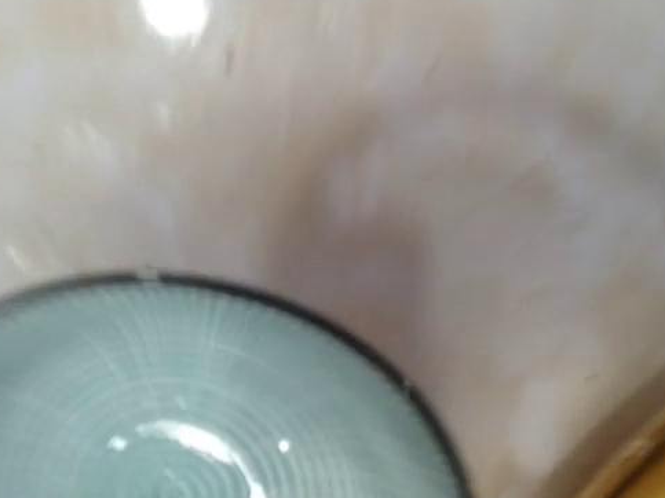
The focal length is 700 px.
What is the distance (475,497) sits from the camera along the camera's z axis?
0.576ft

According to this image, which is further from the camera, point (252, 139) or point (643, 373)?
point (643, 373)

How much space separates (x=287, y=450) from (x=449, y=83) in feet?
0.305

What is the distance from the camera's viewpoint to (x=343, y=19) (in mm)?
150

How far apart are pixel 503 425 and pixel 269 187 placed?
84mm

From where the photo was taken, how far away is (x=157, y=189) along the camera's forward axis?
0.501 ft

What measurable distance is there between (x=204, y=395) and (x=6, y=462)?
52mm

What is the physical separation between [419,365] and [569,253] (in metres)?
0.046

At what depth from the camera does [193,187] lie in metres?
0.154

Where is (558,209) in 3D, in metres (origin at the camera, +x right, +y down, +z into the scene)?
(0.054, -0.010, 0.164)

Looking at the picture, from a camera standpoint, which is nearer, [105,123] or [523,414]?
[105,123]

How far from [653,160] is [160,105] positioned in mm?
118

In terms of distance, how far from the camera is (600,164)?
0.163m

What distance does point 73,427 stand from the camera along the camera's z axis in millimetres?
155

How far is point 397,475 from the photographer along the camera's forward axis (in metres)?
0.167

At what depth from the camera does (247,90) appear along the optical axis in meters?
0.151

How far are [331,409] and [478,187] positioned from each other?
6.2 cm

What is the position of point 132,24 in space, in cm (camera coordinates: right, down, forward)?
(-4.3, -4.9, 14.5)

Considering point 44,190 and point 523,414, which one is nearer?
point 44,190

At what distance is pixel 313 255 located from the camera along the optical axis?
0.160 m

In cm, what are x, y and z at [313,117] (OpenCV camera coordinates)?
(-0.4, -2.9, 15.4)
